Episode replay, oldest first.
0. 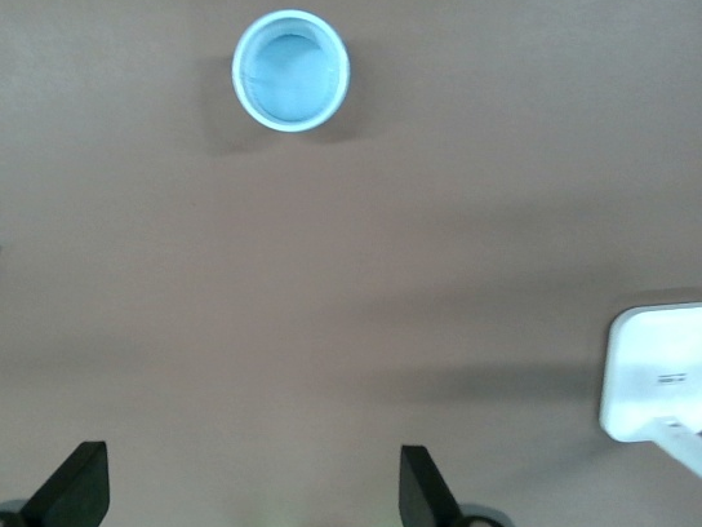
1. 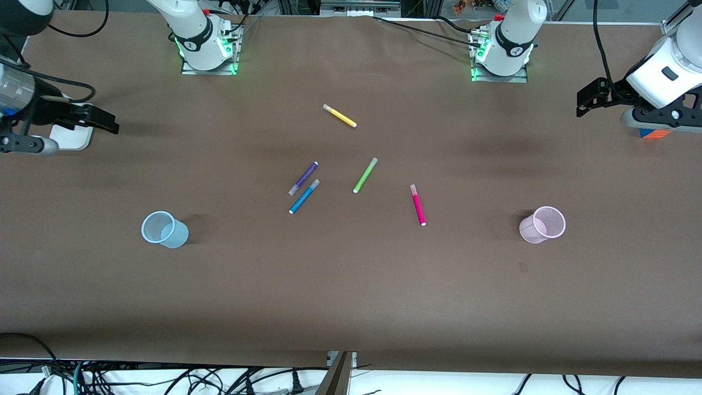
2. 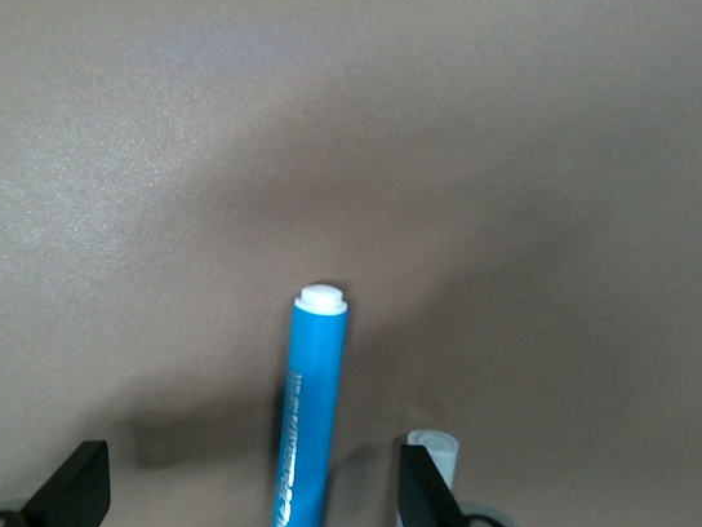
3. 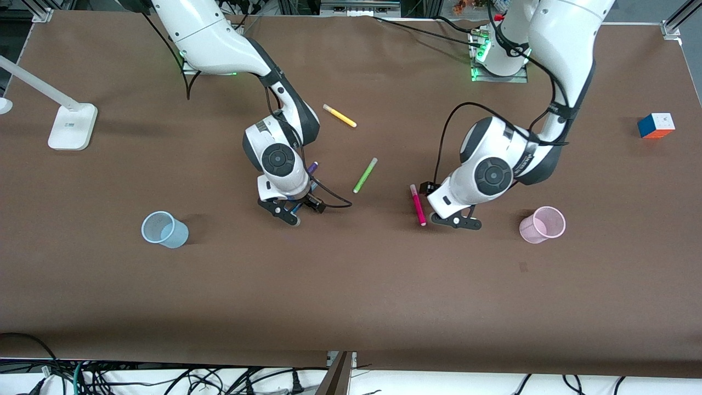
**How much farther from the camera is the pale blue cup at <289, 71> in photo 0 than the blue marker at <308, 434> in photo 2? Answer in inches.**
13.0 inches.

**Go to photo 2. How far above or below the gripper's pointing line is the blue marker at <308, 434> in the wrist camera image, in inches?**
Up 0.5 inches.

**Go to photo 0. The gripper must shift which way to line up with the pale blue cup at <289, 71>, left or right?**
Right.

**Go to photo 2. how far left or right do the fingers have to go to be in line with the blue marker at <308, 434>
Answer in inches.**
Right 0.6 inches.

